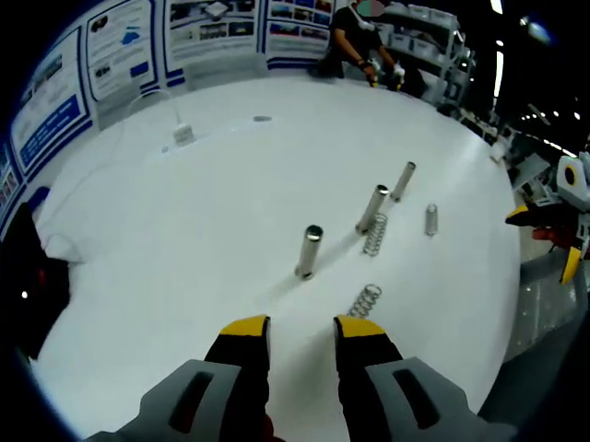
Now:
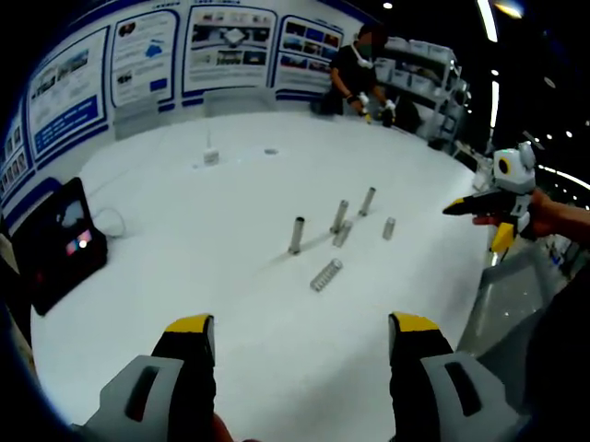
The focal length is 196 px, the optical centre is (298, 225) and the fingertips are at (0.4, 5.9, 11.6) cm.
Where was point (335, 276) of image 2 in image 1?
[374, 306]
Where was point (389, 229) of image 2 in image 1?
[432, 221]
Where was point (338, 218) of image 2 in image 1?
[372, 212]
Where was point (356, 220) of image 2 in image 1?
[388, 209]
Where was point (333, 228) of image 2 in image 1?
[360, 226]
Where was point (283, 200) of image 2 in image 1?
[281, 184]
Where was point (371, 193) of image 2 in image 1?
[408, 171]
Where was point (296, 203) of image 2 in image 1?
[298, 190]
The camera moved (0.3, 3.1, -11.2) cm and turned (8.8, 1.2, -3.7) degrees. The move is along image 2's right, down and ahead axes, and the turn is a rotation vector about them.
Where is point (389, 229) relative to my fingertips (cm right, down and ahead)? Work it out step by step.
Match in image 1: (432, 221)
Lens distortion: too large to triangulate
Depth by eye ~ 31.9 cm
Right of the camera ~ 16.1 cm
Down from the camera ~ 0.7 cm
From the fingertips = (right, down, depth) - fingertips = (16.1, 0.7, 31.9) - (0.4, 5.9, 11.6) = (15.7, -5.2, 20.3) cm
Between the fingers? no
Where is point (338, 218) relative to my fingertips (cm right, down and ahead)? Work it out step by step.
Match in image 1: (372, 212)
Lens distortion: small
Corrected for the turn = (372, 212) rotated by (-8.8, -1.2, 3.7) degrees = (367, 247)
Disparity in x = 367 - 338 = 29 px
Pixels from centre = 367 - 298 = 69 px
Depth = (focal length * move right - pixels from centre * move ahead) / disparity = (196 * 0.3 - 69 * (-11.2)) / 29 = (58.8 - (-772.8)) / 29 = 831.6 / 29 = 28.7 cm
Right of the camera ~ 6.1 cm
Down from the camera ~ -1.1 cm
From the fingertips = (right, down, depth) - fingertips = (6.1, -1.1, 28.7) - (0.4, 5.9, 11.6) = (5.7, -7.0, 17.1) cm
Between the fingers? no
